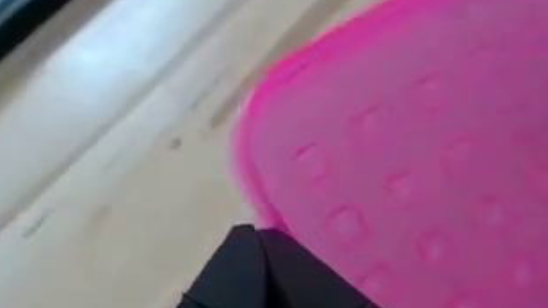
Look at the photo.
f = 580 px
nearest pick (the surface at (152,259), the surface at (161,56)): the surface at (152,259)
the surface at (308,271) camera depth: 8.6 centimetres
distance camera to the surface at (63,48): 30.6 centimetres
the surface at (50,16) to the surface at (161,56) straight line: 8.8 centimetres
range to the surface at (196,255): 22.7 centimetres
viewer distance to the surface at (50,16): 32.8 centimetres
